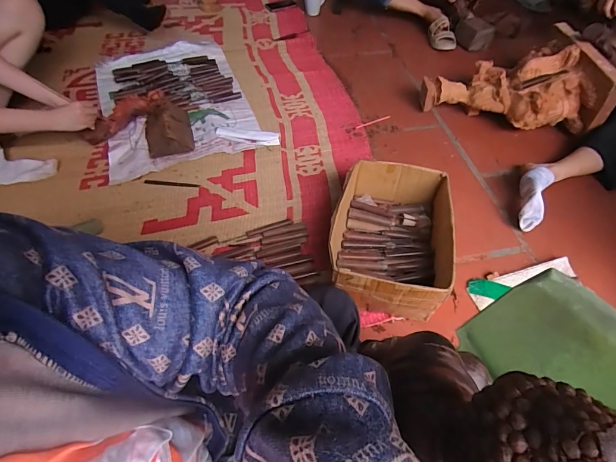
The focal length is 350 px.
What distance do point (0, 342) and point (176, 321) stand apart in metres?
0.080

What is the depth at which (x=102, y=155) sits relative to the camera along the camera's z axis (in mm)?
1004

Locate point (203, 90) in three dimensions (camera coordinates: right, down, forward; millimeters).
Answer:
(-358, -485, 1184)

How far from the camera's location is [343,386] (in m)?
0.151

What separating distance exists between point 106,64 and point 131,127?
33.8cm

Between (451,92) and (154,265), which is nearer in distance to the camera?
(154,265)

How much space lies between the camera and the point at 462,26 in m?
1.330

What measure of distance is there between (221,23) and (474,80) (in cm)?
103.3

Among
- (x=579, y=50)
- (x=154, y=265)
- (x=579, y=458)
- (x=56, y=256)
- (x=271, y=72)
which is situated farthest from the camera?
(x=271, y=72)

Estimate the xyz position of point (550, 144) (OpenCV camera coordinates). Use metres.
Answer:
(0.749, -0.269, 1.053)

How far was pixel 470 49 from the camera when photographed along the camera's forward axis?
1.367 m

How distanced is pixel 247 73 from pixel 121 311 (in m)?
1.242

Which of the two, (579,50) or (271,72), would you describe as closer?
(579,50)

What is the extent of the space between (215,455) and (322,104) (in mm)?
1075

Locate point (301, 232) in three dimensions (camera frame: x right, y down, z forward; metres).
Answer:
(-0.017, 0.002, 0.877)

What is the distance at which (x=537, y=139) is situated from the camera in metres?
1.075

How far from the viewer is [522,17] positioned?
1.363 metres

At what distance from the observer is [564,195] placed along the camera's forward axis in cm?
94.4

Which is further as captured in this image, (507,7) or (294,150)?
(507,7)

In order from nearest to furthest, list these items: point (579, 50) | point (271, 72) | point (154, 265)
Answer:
point (154, 265) < point (579, 50) < point (271, 72)

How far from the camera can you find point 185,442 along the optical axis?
241 mm

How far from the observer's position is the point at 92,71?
1.204 m

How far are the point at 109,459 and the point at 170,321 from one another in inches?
2.87
